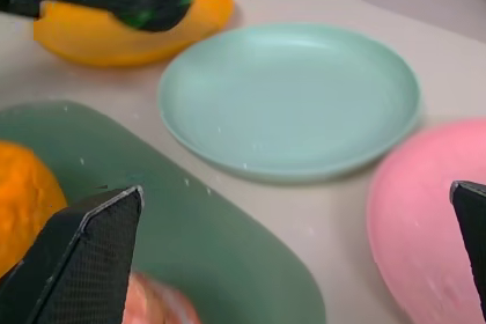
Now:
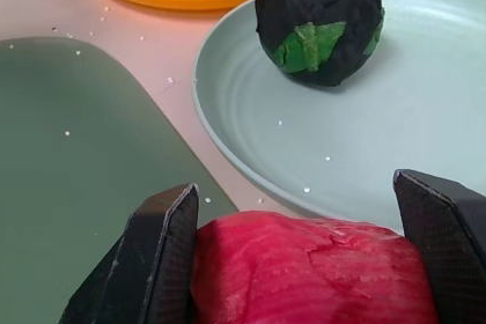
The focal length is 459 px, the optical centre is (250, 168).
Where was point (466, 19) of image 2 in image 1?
[324, 43]
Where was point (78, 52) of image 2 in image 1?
[65, 108]
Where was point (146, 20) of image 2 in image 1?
[105, 77]
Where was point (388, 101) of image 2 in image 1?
[283, 104]
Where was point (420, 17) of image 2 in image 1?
[295, 47]
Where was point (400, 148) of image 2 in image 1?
[295, 131]
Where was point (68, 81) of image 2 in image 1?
[67, 128]
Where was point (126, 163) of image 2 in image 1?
[127, 171]
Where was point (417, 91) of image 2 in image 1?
[300, 95]
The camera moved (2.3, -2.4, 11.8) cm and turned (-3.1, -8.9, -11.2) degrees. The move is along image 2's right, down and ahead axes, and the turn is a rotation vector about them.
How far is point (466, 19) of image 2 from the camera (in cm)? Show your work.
In image 1: (324, 43)
Lens distortion: small
Corrected for the turn = (324, 43) rotated by (3.1, 8.9, 11.2) degrees = (428, 35)
Shift in x = 428 − 466 = -38 px
Pixels from centre = 428 − 250 = 178 px
Depth = (focal length × move right − pixels from centre × move ahead) ÷ shift = (459 × 2.3 − 178 × 11.8) ÷ (-38) = (1055.7 − 2100.4) ÷ (-38) = -1044.7 ÷ (-38) = 27.5 cm
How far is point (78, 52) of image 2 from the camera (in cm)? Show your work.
In image 1: (65, 108)
Lens distortion: small
Corrected for the turn = (65, 108) rotated by (3.1, 8.9, 11.2) degrees = (158, 59)
Shift in x = 158 − 78 = 80 px
Pixels from centre = 158 − 250 = -92 px
Depth = (focal length × move right − pixels from centre × move ahead) ÷ shift = (459 × 2.3 − (-92) × 11.8) ÷ 80 = (1055.7 − (-1085.6)) ÷ 80 = 2141.3 ÷ 80 = 26.8 cm
